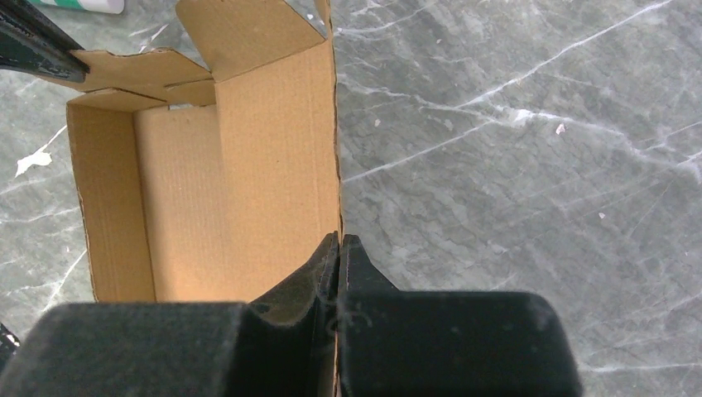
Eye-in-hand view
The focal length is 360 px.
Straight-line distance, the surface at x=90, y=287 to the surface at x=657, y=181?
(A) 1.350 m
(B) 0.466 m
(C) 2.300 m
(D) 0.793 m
B
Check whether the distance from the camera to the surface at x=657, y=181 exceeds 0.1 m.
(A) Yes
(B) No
A
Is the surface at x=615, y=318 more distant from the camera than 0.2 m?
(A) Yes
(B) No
A
